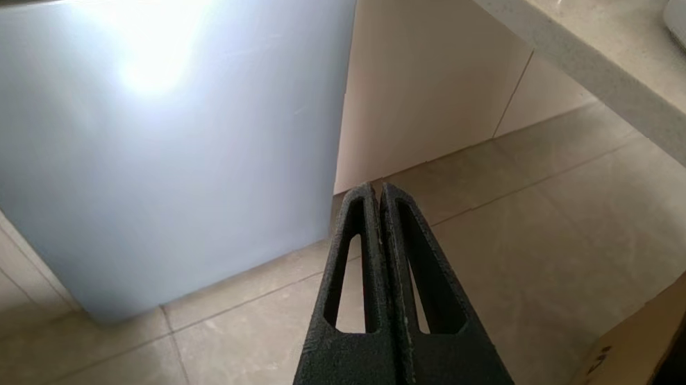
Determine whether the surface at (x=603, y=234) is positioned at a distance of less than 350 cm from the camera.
yes

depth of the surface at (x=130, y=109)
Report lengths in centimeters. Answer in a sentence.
The distance from the camera to the surface at (x=130, y=109) is 68.5 cm.

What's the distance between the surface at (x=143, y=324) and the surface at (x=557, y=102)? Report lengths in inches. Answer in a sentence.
A straight line from the surface at (x=143, y=324) to the surface at (x=557, y=102) would be 58.4 in long.

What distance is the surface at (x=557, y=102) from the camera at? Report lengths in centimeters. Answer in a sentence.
The range from the camera to the surface at (x=557, y=102) is 158.2 cm.

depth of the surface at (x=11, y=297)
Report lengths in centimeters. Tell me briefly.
The surface at (x=11, y=297) is at a depth of 96.1 cm.

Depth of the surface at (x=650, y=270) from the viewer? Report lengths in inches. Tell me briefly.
The surface at (x=650, y=270) sits 52.8 in from the camera.

